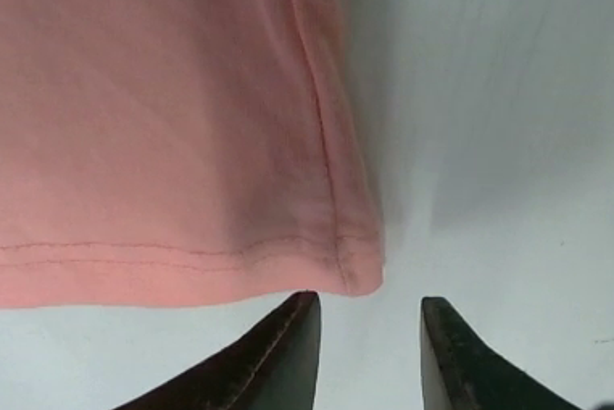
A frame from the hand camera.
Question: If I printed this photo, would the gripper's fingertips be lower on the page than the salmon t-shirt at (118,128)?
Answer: yes

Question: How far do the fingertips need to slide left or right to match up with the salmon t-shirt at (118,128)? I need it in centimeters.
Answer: left 5.2

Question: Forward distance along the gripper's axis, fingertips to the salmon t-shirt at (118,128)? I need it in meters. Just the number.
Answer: 0.018

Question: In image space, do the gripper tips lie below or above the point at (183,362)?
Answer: above

